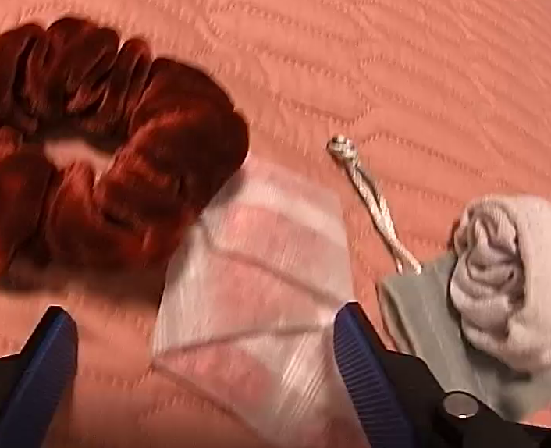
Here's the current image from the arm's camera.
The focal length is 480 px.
I want to know how far the dark red velvet scrunchie seen at <79, 144> is from the camera. Measure in centimetres. 13.2
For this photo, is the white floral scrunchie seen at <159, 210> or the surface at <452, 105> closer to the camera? Not in the image
what is distance of the surface at <442, 126> to the camera
Measure in centimetres. 19.9
